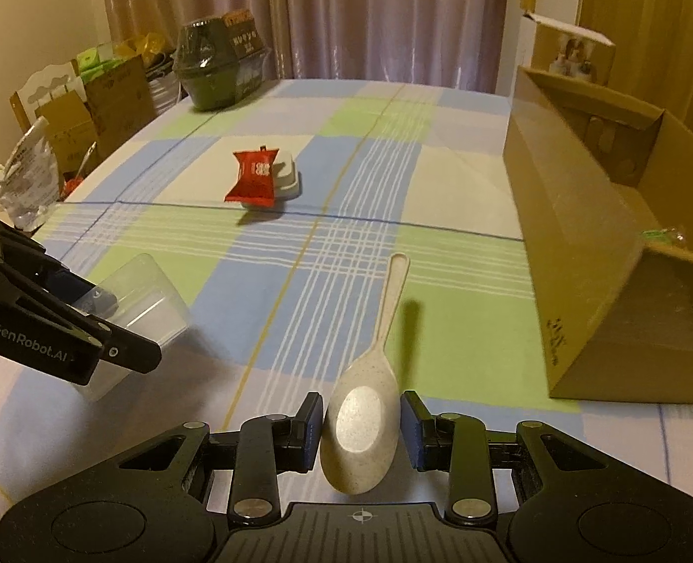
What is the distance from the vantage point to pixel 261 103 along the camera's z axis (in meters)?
0.596

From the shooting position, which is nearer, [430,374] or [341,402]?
[341,402]

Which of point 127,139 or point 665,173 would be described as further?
point 127,139

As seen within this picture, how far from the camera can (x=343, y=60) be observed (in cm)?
136.7

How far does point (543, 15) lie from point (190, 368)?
3.278ft

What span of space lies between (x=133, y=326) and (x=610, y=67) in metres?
0.661

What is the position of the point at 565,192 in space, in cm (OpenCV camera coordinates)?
(14.3, -6.1, 21.2)

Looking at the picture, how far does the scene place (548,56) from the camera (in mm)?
421

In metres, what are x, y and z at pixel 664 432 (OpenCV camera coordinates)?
(0.223, 0.100, 0.175)

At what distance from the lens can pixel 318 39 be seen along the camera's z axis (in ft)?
4.302

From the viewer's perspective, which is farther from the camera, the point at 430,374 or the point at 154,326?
the point at 430,374

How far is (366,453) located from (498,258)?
0.235 m

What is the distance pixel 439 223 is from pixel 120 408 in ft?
1.011

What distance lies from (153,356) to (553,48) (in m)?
0.603

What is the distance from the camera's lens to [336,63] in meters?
1.374

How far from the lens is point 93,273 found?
0.320 m

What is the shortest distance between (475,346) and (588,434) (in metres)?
0.100

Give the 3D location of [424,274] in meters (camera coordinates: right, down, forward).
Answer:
(0.062, -0.006, 0.294)

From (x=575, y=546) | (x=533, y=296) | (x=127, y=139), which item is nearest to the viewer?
(x=575, y=546)

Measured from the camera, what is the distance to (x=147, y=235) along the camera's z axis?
1.166 feet

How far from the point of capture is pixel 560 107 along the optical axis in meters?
0.356

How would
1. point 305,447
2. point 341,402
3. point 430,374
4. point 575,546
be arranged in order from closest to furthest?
point 575,546, point 305,447, point 341,402, point 430,374

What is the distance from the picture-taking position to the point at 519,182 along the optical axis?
34.5 centimetres
